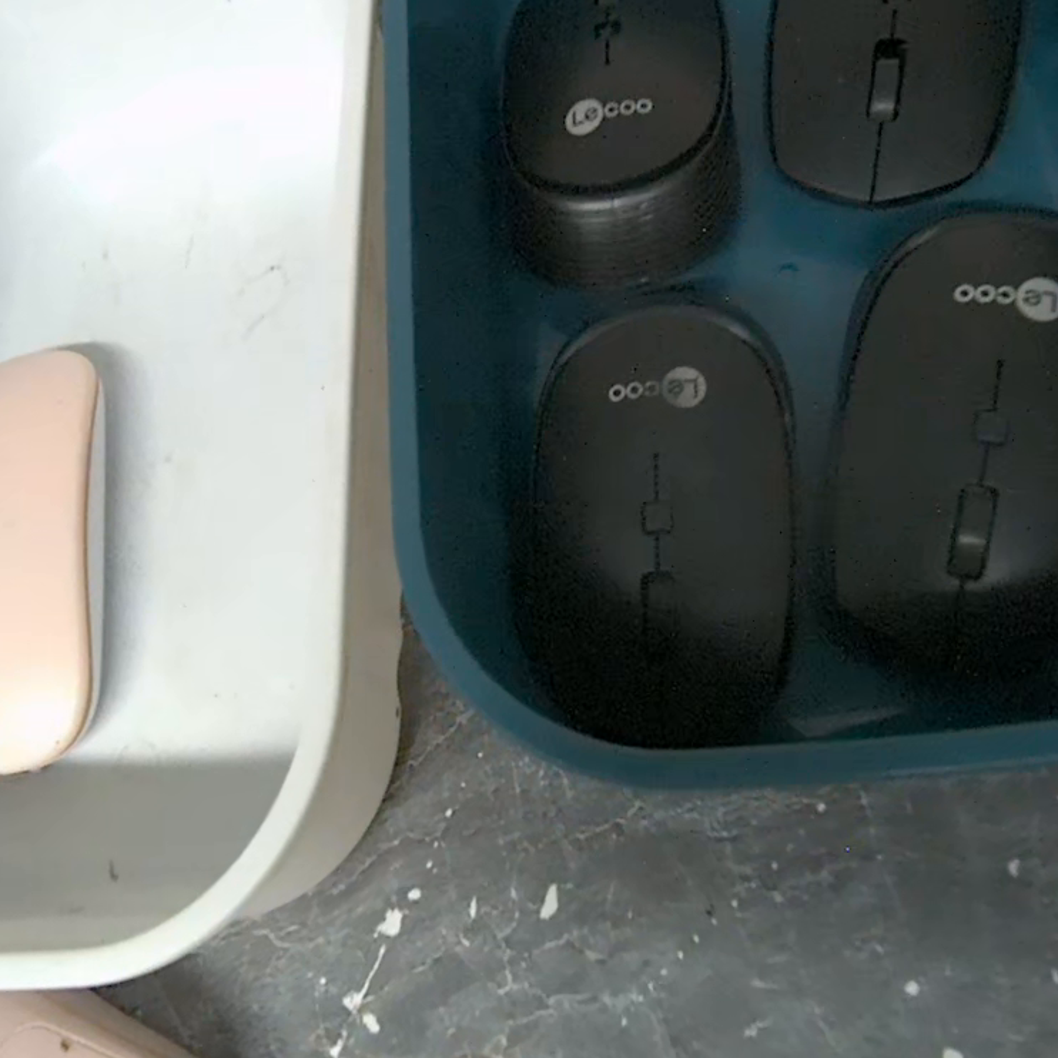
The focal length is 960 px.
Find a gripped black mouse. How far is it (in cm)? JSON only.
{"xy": [993, 415], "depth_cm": 18.8}
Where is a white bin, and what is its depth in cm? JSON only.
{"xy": [80, 130], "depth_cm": 28.5}
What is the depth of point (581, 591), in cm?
20.3
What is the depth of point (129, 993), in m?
0.228
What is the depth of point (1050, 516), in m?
0.183
